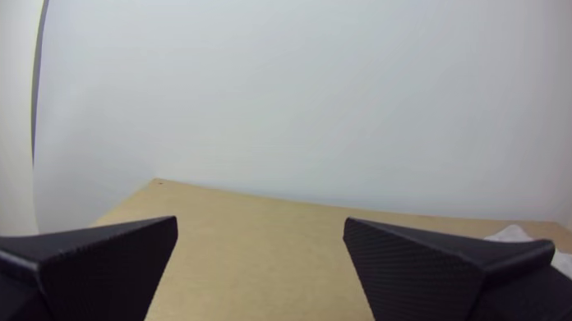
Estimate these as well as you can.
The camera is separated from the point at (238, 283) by 30 centimetres.
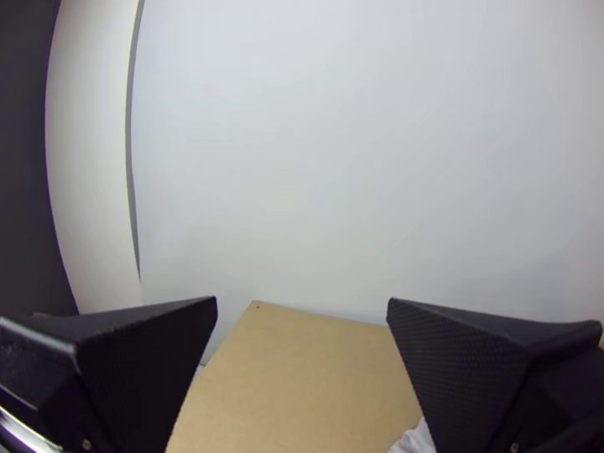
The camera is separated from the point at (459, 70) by 47 centimetres.
